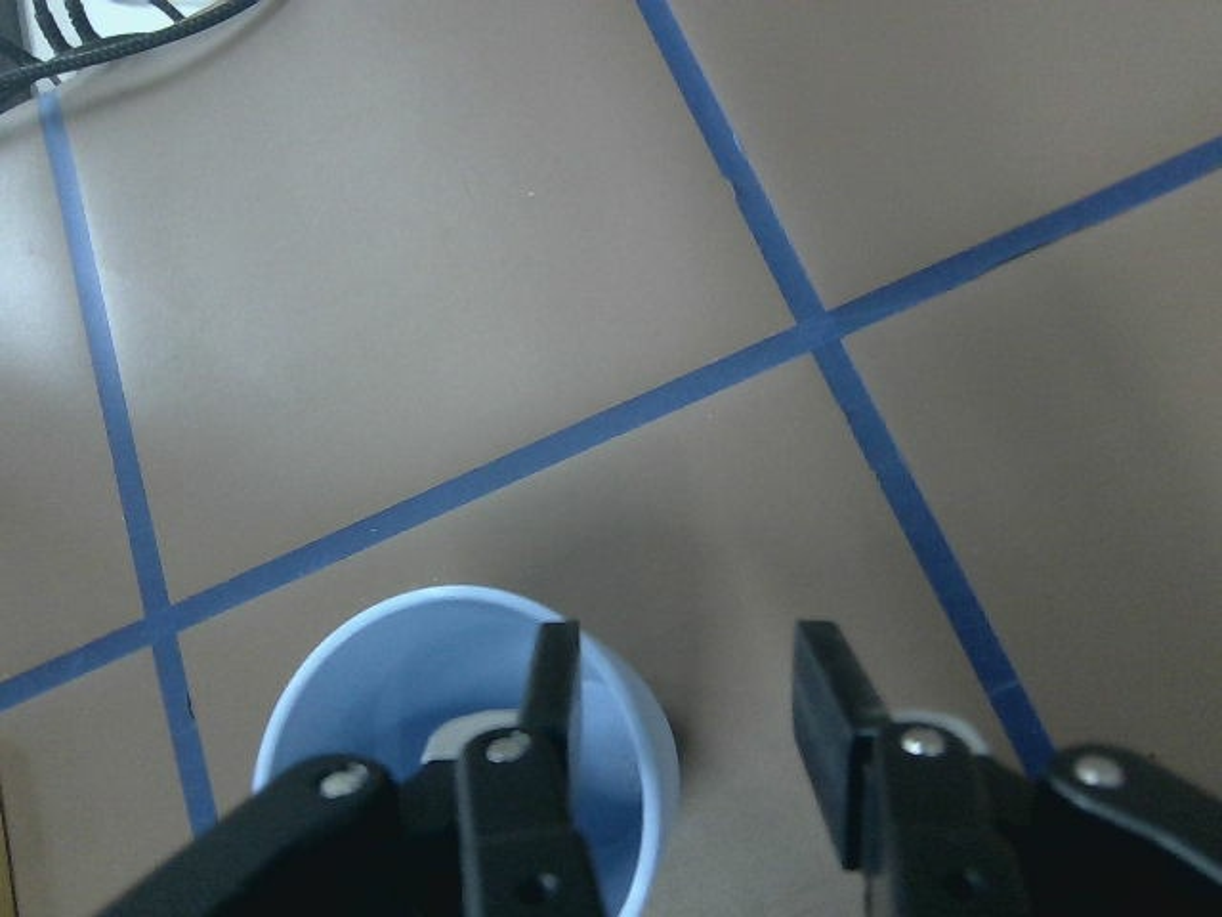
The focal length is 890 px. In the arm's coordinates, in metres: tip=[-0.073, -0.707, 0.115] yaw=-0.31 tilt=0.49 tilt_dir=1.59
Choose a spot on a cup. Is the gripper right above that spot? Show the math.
Cup: at (440, 654)
Going straight down, the gripper lands at: (736, 679)
Offset right in the image ≈ -0.070 m
Offset up in the image ≈ 0.006 m
Image right, in the arm's axes = (cos(yaw), sin(yaw)) = (cos(-0.31), sin(-0.31)) = (0.952, -0.305)
Image up, in the arm's axes = (-sin(yaw), cos(yaw)) = (0.305, 0.952)
Move = offset right × image right + offset up × image up = -0.070 × (0.952, -0.305) + 0.006 × (0.305, 0.952) = (-0.065, 0.027) m
New position = tip + move = (-0.073, -0.707) + (-0.065, 0.027) = (-0.138, -0.680) m
Length of the move = √((-0.065)² + 0.027²) = 0.070 m
Lined up (within 0.02 m)? 0.070 ≥ 0.02, so no
